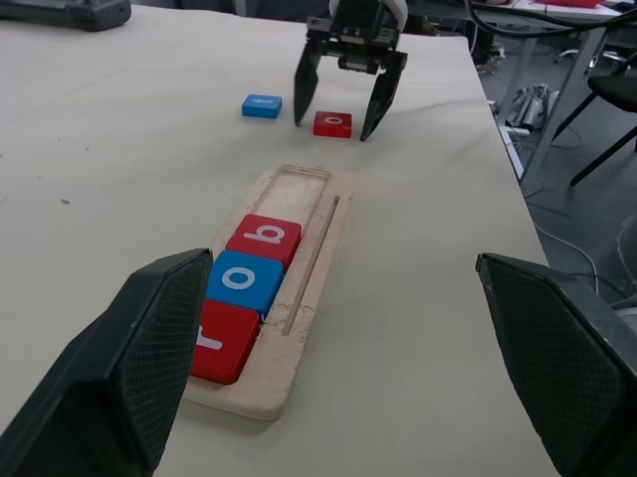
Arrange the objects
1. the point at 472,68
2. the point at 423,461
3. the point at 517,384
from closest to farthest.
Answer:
the point at 517,384, the point at 423,461, the point at 472,68

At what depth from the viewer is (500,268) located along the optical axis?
92mm

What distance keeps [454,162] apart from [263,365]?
0.21m

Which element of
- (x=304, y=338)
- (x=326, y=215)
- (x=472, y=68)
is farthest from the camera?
(x=472, y=68)

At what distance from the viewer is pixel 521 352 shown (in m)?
0.08

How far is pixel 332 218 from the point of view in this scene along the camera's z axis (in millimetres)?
203

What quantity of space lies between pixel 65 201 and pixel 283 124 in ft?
0.54

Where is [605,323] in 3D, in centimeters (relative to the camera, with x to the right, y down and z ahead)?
(4.7, 1.4, 6.4)

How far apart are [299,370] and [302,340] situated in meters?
0.01

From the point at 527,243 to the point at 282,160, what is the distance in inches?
6.17

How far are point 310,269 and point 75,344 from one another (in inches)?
4.68

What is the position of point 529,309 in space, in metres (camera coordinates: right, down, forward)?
(0.042, 0.014, 0.079)

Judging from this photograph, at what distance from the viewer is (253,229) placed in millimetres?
186

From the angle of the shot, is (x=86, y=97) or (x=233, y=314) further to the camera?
(x=86, y=97)

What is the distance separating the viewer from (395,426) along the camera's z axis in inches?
4.91

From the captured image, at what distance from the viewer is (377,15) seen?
10.97 inches

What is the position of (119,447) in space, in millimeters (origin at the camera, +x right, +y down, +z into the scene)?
(-31, 33, 61)

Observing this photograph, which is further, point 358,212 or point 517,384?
point 358,212

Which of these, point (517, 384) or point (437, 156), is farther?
point (437, 156)

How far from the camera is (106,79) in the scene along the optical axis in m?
0.36

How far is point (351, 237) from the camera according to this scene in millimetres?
202

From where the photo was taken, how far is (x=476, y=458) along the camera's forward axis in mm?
111

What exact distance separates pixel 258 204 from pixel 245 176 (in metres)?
0.04
